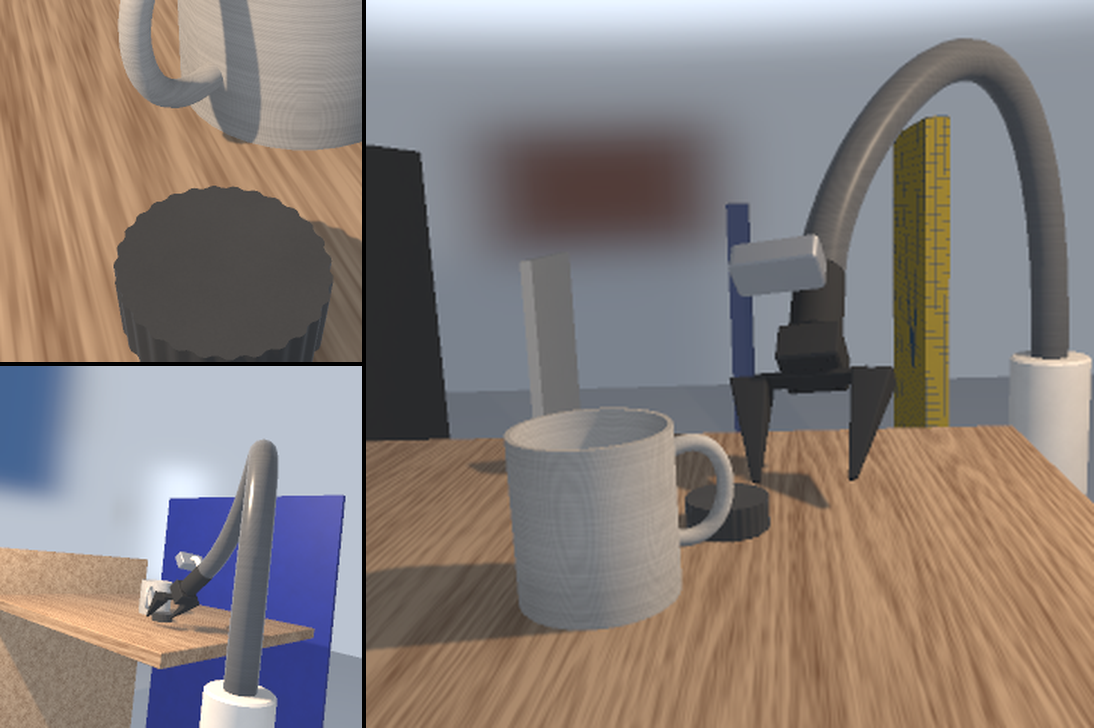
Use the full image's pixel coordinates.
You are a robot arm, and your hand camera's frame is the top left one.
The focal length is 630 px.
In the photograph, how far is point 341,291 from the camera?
18.6 cm

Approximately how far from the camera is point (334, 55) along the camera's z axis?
20.1 cm

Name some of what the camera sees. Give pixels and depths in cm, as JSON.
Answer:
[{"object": "cap", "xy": [223, 292], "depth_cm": 16.1}]

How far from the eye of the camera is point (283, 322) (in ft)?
0.506

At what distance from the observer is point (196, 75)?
0.713ft
